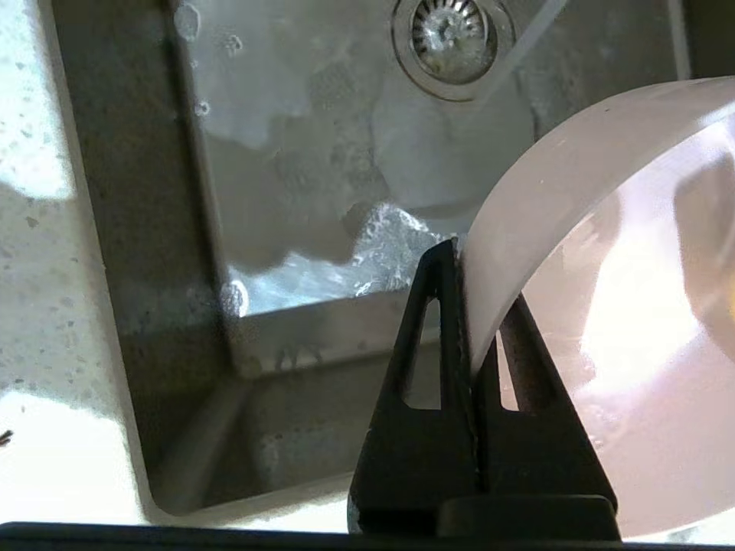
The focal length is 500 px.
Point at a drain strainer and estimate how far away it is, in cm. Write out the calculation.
Pixel: (453, 33)
Opposite edges: (395, 50), (507, 50)
Apparent size = 507 - 395 = 112 px
Physical size ~ 10.8 cm
Depth = focal length * physical size / apparent size = 500 * 10.8 / 112 = 48.2 cm
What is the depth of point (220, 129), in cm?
41.0
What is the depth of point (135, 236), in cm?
24.5
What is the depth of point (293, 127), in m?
0.423
